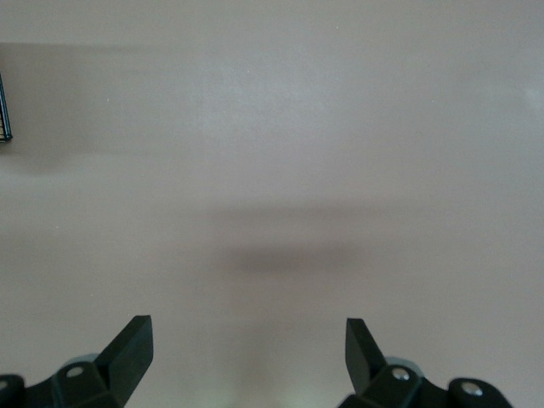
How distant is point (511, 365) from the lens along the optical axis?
0.635 metres

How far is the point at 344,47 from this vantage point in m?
0.535

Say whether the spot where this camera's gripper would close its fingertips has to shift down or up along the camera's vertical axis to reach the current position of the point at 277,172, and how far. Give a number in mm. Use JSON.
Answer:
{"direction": "up", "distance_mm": 117}

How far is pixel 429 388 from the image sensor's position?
0.342ft

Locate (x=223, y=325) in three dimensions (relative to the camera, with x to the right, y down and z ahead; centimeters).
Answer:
(-9.6, 22.8, 62.0)

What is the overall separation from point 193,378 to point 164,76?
1.842 feet

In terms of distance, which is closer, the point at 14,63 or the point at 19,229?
the point at 14,63

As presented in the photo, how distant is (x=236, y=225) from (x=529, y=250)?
53.4 centimetres

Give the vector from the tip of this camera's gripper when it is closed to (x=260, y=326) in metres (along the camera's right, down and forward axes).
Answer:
(-0.015, 0.170, 0.457)

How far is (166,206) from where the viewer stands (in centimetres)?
58.1

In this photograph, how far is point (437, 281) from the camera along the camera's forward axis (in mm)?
605

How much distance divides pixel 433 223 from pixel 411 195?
0.066 meters

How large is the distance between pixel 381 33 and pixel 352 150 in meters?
0.192

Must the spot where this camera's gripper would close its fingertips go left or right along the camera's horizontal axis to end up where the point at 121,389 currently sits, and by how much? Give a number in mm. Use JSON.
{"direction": "left", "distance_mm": 47}

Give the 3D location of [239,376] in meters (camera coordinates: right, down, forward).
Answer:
(-0.068, 0.334, 0.639)

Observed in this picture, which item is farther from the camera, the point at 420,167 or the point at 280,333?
the point at 280,333

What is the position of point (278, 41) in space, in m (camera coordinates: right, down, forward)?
(0.007, -0.268, 0.533)

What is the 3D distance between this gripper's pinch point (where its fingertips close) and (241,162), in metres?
0.427

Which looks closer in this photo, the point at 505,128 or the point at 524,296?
the point at 505,128

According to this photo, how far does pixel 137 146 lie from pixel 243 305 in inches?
13.47

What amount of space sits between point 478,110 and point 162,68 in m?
0.534

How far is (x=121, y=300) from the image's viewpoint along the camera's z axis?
61.1cm

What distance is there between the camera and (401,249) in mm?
594

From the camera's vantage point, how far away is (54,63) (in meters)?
0.539

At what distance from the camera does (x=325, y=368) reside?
0.636 meters
